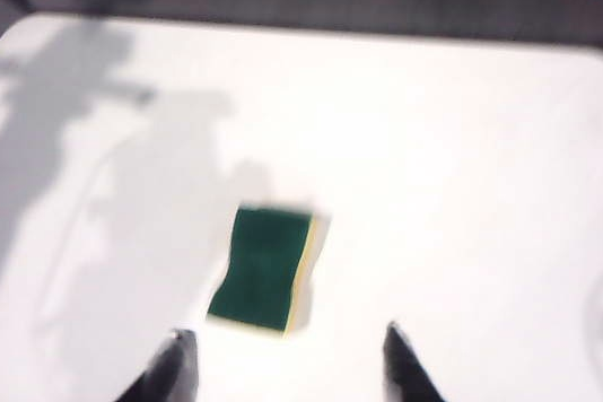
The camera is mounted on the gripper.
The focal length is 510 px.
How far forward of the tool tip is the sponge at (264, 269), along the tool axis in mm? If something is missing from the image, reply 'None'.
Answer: 250 mm
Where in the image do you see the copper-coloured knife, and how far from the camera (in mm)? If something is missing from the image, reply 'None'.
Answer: None
